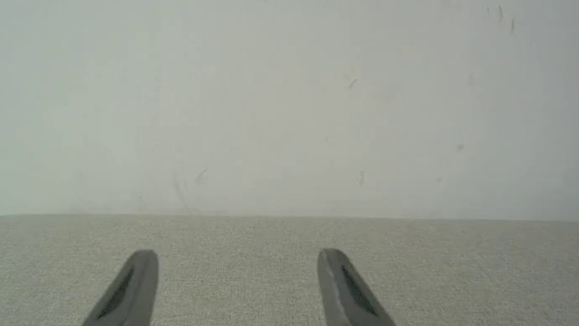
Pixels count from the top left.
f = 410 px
Q1. For this photo, is the spot at 393,244 or the spot at 540,32 closer to the camera?
A1. The spot at 393,244.

Q2. Order the spot at 270,194 and the spot at 105,48 by distance to the camera: which is closest?
A2. The spot at 105,48.

Q3. What's the distance from my viewpoint to the spot at 224,135? Roughly is fine.
A3. 0.57 meters.

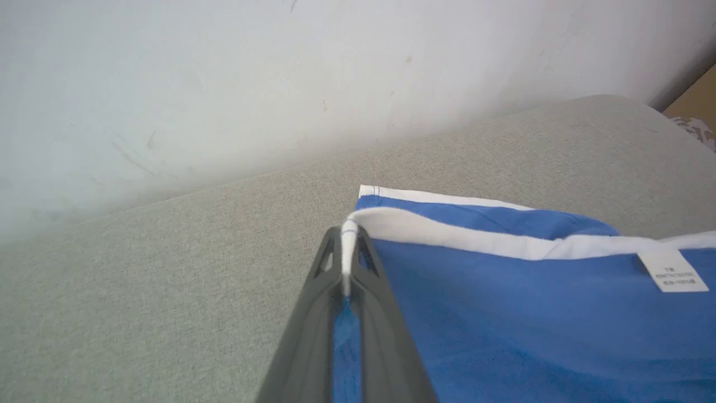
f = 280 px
Q4. For this photo, is the spot at 555,64 or the spot at 320,226 closer to the camera?
A4. The spot at 320,226.

Q5. Order the spot at 66,352 and the spot at 395,31 by distance to the camera: which is closest?
A5. The spot at 66,352.

Q6. What's the distance from my viewpoint to the spot at 304,93? Roughly is fine.
A6. 0.36 meters.

